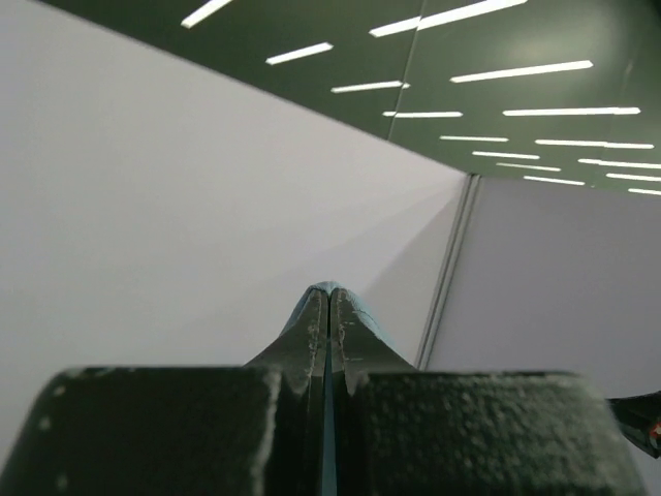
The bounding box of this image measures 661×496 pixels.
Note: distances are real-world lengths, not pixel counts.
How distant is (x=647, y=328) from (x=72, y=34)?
41.70 inches

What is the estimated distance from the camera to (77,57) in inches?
20.96

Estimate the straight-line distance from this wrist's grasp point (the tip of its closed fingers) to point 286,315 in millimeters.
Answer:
705

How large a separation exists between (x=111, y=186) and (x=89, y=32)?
0.205 metres

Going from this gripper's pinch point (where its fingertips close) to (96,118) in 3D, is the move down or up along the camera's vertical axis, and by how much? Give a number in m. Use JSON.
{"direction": "up", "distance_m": 0.204}

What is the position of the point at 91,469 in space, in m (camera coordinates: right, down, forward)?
(-0.018, 0.016, 0.030)

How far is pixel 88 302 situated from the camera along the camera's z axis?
61.7 cm

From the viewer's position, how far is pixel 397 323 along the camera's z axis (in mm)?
1049

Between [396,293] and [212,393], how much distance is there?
1.006m

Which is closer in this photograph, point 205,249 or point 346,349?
point 346,349

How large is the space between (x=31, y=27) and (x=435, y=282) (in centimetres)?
96.0

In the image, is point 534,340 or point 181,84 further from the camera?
point 534,340

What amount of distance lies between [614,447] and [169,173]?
0.682 m

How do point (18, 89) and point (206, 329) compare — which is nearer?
point (18, 89)

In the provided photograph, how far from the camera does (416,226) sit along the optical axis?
100.9 centimetres

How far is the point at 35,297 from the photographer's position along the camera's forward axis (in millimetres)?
577

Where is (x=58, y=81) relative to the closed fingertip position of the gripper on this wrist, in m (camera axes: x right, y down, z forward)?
(-0.362, -0.242, 0.377)

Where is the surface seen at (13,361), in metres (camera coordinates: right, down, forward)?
(-0.468, 0.160, 0.584)

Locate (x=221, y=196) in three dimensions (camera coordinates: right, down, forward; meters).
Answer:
(-0.195, -0.094, 0.697)

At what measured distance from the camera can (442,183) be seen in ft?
3.376

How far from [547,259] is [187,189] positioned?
790 millimetres

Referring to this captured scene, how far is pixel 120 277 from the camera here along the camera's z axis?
0.634 meters

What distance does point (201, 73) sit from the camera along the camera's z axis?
0.630 metres

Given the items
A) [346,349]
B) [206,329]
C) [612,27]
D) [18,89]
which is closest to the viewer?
[346,349]

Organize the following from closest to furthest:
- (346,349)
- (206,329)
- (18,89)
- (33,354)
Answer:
(346,349)
(18,89)
(33,354)
(206,329)

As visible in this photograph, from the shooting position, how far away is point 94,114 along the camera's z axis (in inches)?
21.95

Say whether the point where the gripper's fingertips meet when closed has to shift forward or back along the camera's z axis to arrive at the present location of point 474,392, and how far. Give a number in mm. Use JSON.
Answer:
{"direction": "back", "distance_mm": 116}
